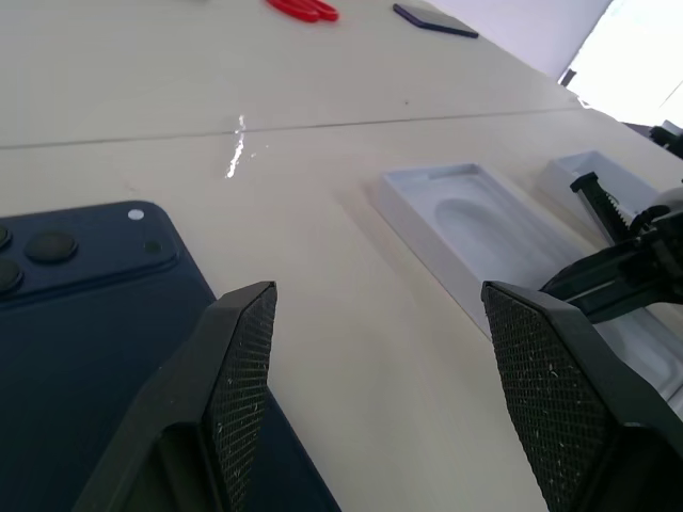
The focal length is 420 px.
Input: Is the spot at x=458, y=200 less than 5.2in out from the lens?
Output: no
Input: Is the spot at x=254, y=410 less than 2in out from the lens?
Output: no
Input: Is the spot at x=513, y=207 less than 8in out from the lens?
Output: no
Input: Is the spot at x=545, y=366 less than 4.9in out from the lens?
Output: yes
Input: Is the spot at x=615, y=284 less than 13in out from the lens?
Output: yes
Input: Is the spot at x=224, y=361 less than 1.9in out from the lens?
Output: no
